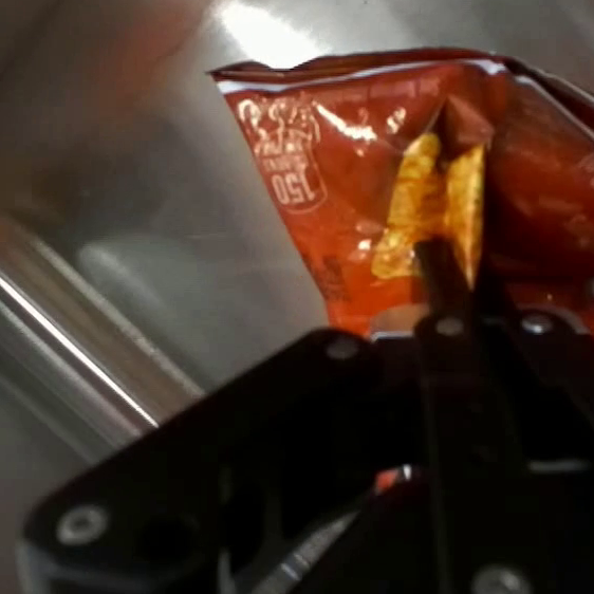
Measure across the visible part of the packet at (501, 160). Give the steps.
Physical size ≈ 4.8 cm
Edge pixels: (483, 53), (524, 295)
Apparent size = √((524 − 483)² + (295 − 53)²) = 245 px
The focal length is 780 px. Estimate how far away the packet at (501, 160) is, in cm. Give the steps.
Depth = focal length × physical size / apparent size = 780 × 4.8 / 245 = 15.3 cm
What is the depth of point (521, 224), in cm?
15.0
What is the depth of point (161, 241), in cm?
29.1
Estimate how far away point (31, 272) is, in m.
0.299
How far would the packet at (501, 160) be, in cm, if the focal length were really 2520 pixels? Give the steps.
Depth = focal length × physical size / apparent size = 2520 × 4.8 / 245 = 49.4 cm
